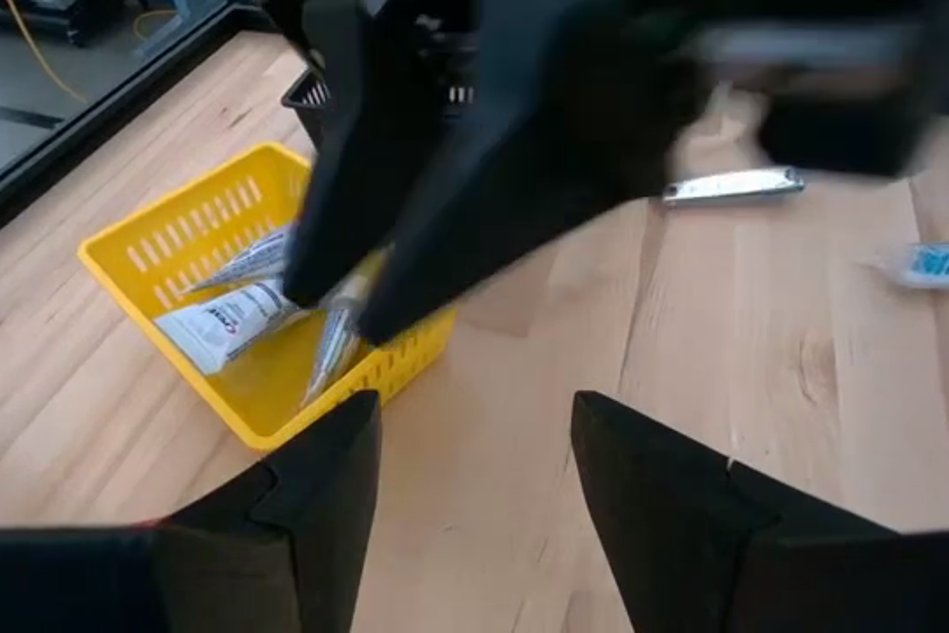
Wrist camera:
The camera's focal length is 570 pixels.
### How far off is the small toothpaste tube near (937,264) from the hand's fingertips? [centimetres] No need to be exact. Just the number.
29

